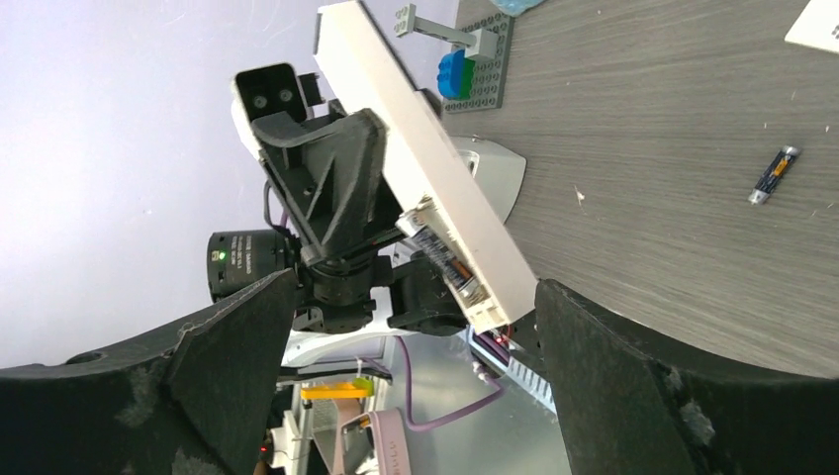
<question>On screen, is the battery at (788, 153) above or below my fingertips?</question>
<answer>The battery at (788, 153) appears above the fingertips in the image.</answer>
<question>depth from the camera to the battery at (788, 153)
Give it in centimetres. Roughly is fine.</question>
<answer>Somewhere near 28 cm.</answer>
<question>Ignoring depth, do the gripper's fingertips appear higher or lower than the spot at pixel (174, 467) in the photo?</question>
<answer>The gripper's fingertips are higher in the photo.</answer>
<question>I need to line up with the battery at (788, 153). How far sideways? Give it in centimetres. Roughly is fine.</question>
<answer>It's 25 cm to the right.</answer>
